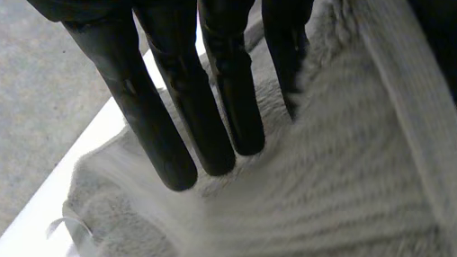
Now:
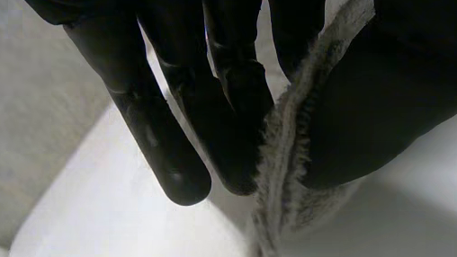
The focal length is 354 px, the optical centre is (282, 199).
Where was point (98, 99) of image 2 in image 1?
[26, 180]
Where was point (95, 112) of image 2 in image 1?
[22, 195]
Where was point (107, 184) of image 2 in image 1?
out of view
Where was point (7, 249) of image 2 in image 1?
out of view
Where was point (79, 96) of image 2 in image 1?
[2, 179]
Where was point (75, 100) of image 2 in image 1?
out of view
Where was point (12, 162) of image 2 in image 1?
out of view
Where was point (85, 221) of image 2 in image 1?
out of view
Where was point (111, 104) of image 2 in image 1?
[41, 185]
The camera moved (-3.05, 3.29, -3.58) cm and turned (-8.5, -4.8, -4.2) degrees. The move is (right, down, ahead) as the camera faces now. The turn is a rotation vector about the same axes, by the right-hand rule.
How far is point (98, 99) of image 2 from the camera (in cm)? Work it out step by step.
Same point in image 1: (26, 180)
Lens distortion: small
Corrected for the turn = (26, 180) rotated by (8.5, 4.8, 4.2) degrees = (67, 112)
Shift in x = 67 - 98 = -31 px
Pixels from centre = 67 - 282 = -215 px
Depth = (focal length * move right - pixels from centre * move ahead) / shift = (354 * (-3.05) - (-215) * (-3.58)) / (-31) = (-1079.7 - 769.7) / (-31) = -1849.4 / (-31) = 59.7 cm
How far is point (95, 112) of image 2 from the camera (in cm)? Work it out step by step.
Same point in image 1: (22, 195)
Lens distortion: small
Corrected for the turn = (22, 195) rotated by (8.5, 4.8, 4.2) degrees = (64, 126)
Shift in x = 64 - 95 = -31 px
Pixels from centre = 64 - 282 = -218 px
Depth = (focal length * move right - pixels from centre * move ahead) / shift = (354 * (-3.05) - (-218) * (-3.58)) / (-31) = (-1079.7 - 780.44) / (-31) = -1860.14 / (-31) = 60.0 cm
